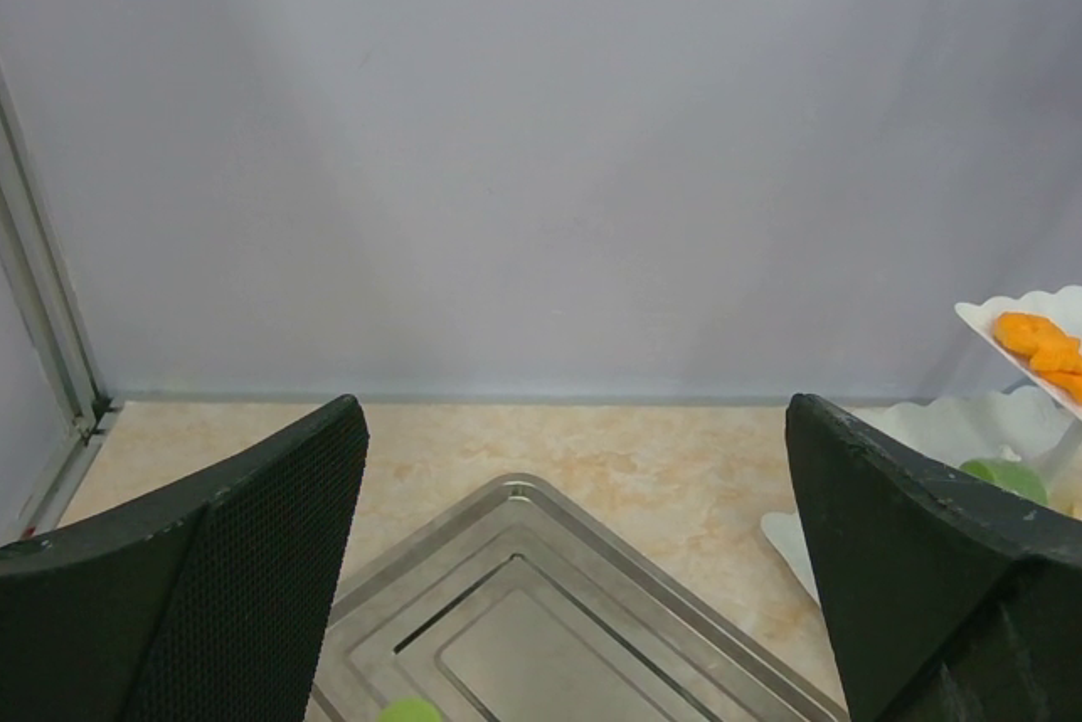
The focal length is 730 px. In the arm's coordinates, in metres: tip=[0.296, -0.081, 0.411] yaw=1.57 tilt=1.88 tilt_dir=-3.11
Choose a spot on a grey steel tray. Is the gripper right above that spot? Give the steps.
Grey steel tray: pixel (512, 620)
Going straight down, the gripper lands: below the picture
Error right in the picture ~ -0.002 m
Error up in the picture ~ 0.224 m
Picture right, in the arm's axes = (cos(yaw), sin(yaw)) = (cos(1.57), sin(1.57)) = (0.001, 1.000)
Picture up, in the arm's axes = (-sin(yaw), cos(yaw)) = (-1.000, 0.001)
Move = error right * picture right + error up * picture up = -0.002 * (0.001, 1.000) + 0.224 * (-1.000, 0.001) = (-0.224, -0.002) m
New position = tip + move = (0.296, -0.081) + (-0.224, -0.002) = (0.072, -0.083) m
Distance to move = sqrt((-0.224)**2 + (-0.002)**2) = 0.224 m
Lined up (within 0.02 m)? 0.224 >= 0.02, so no
